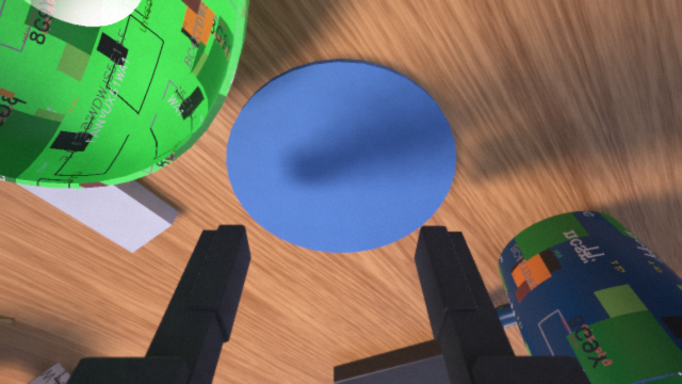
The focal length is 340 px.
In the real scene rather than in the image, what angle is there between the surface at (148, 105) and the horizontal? ~45°
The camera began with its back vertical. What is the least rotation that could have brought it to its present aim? ~52°
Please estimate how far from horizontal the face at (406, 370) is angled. ~1°
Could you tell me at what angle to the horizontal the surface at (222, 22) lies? ~52°
